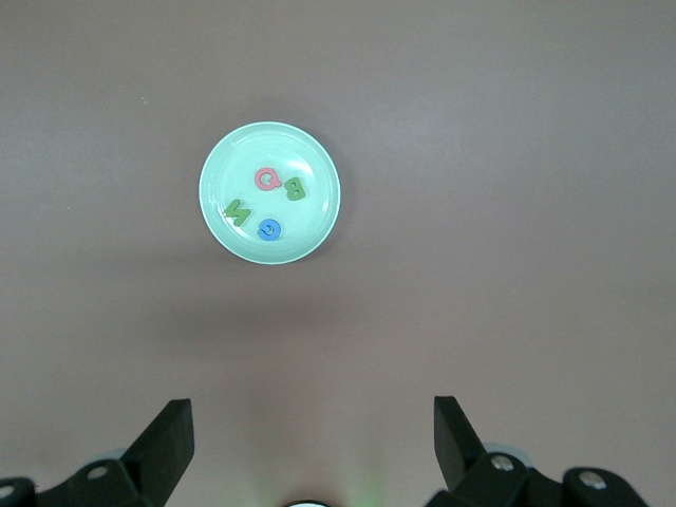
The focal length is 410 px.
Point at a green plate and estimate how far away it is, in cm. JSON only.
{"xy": [268, 182], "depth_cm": 59.1}
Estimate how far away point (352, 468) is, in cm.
67.3
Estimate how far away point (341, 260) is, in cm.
61.2
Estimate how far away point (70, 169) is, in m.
0.595
